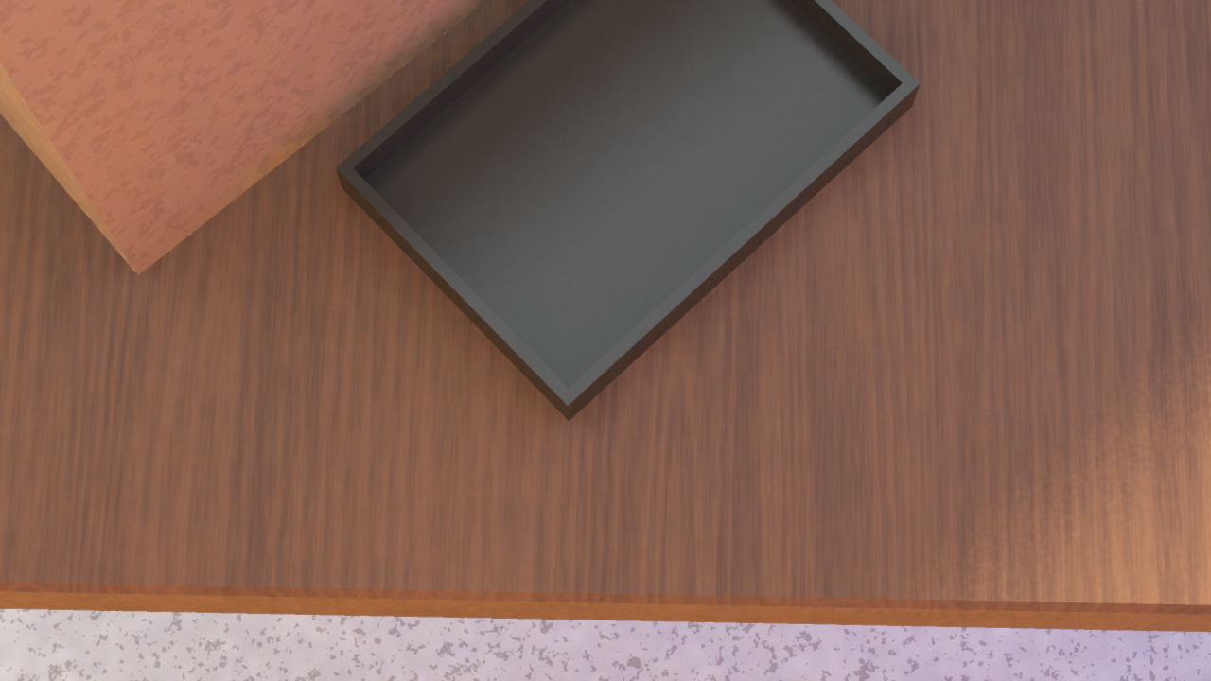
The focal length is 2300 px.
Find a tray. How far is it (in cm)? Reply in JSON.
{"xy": [619, 165], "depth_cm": 58.4}
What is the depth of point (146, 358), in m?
0.574
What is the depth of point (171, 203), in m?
0.560
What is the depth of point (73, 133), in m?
0.495
